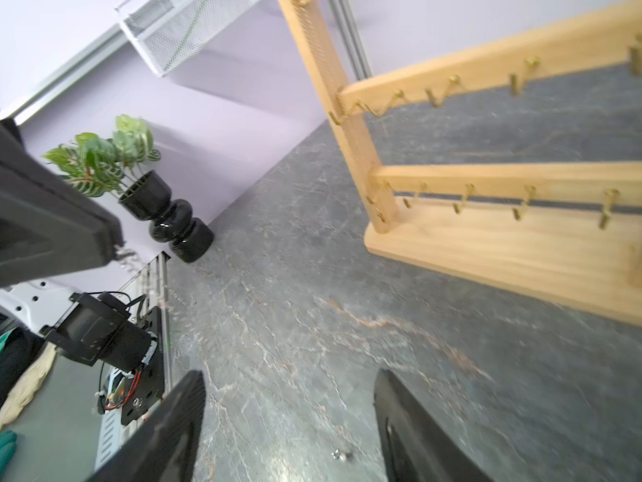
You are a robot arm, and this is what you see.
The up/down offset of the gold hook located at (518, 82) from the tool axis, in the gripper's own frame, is 9 cm up.
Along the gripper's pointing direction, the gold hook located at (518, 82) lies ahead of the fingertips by 11 cm.
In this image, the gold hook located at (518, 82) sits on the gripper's right.
